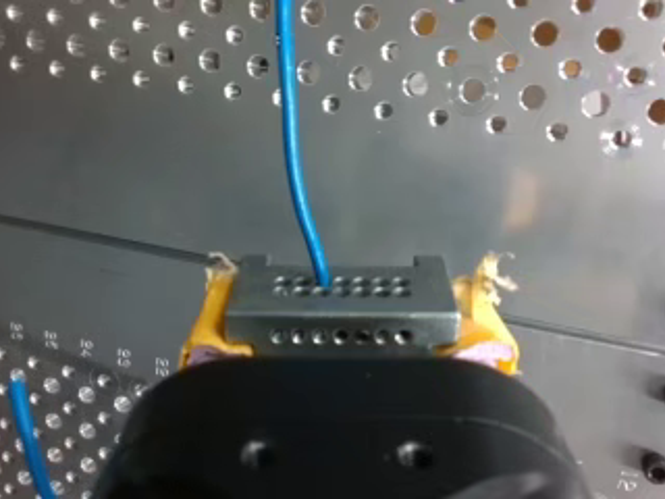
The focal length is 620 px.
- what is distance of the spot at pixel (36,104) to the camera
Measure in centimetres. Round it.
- 27cm or so.
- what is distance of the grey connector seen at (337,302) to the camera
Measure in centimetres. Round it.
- 11cm or so.
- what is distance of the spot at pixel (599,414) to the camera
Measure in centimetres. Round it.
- 23cm or so.
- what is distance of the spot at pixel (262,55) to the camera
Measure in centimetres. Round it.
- 23cm or so.
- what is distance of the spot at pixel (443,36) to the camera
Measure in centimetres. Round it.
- 21cm or so.
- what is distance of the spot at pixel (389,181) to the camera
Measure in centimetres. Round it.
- 23cm or so.
